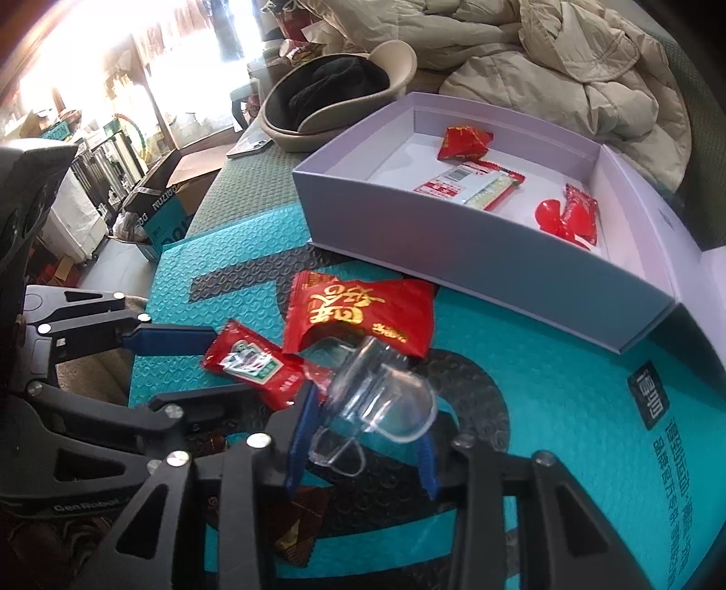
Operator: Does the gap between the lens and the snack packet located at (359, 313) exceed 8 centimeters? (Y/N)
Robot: Y.
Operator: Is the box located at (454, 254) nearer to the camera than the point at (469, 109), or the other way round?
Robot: The box located at (454, 254).
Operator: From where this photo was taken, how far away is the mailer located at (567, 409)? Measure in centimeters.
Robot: 10.6 centimeters.
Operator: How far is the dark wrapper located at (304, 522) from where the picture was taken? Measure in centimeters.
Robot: 9.4 centimeters.
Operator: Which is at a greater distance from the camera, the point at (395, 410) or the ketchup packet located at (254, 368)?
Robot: The ketchup packet located at (254, 368).
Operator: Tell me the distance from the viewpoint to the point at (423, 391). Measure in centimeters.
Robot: 9.3 centimeters.
